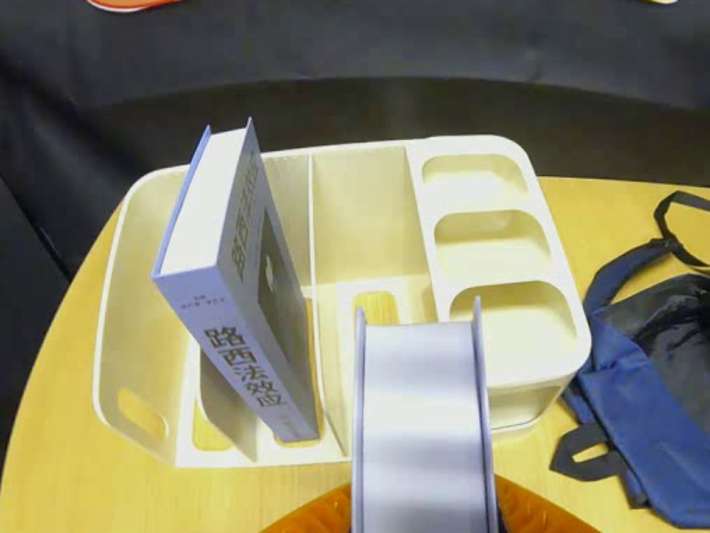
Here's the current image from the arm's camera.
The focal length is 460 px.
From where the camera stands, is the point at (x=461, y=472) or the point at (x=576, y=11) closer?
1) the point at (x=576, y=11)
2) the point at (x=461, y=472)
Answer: 2) the point at (x=461, y=472)
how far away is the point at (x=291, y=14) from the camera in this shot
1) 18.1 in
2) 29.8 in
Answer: 1) 18.1 in
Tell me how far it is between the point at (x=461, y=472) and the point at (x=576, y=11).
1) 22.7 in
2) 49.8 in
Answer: 1) 22.7 in
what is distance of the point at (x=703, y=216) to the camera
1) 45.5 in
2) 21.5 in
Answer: 2) 21.5 in
